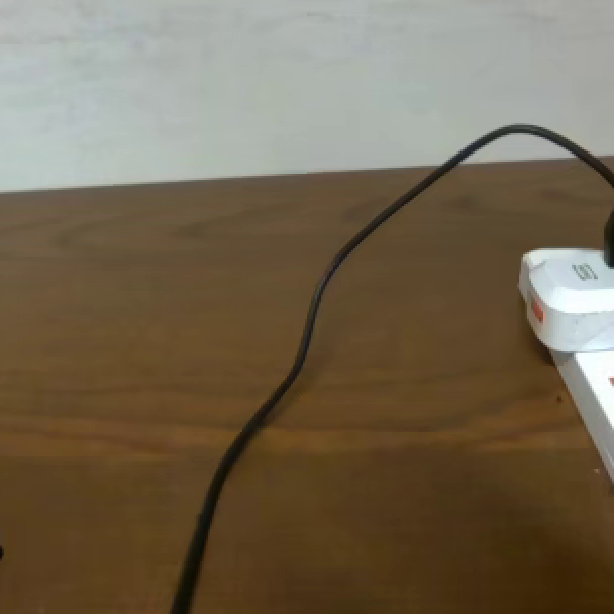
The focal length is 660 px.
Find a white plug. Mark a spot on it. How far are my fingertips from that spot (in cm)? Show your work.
Where the fingertips would meet: pixel (299, 516), depth ≈ 9.5 cm
White plug: pixel (600, 308), depth ≈ 31.7 cm
Ahead = object depth - fingertip depth = 31.7 - 9.5 = 22.2 cm
Right of the fingertips ≈ 14.5 cm
Down from the fingertips ≈ -1.9 cm
Distance = √(ahead² + right² + down²) = √(22.2² + 14.5² + (-1.9)²) = 26.6 cm
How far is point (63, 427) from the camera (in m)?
0.35
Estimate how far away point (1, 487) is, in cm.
31.6
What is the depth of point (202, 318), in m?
0.42
